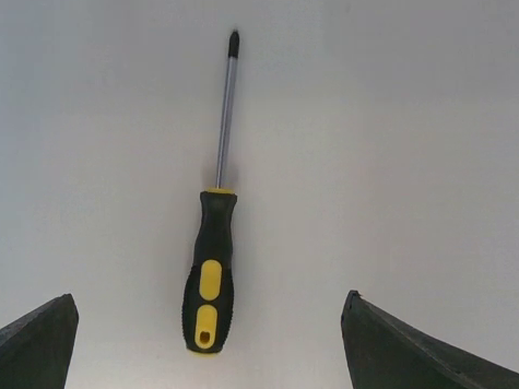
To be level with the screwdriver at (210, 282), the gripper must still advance 51mm.
